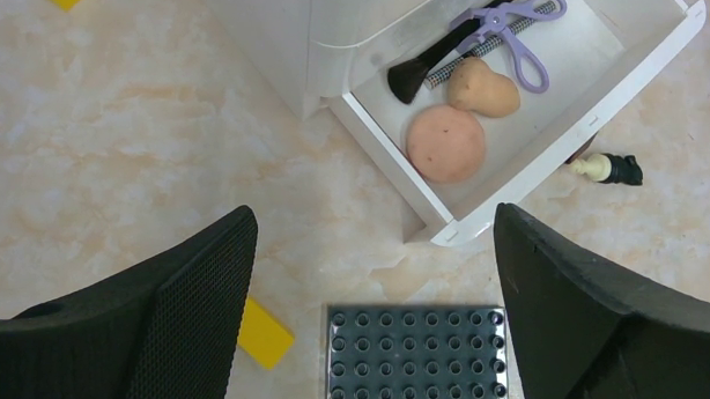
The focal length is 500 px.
**From the tips of the fingers, how far forward along the approach axis is the drawer @ (x=606, y=47)? No need to be exact. Write numbers in words.**
Twenty-five centimetres

**Is the drawer @ (x=606, y=47) rightward of where the gripper currently is? Return a boolean.**
True

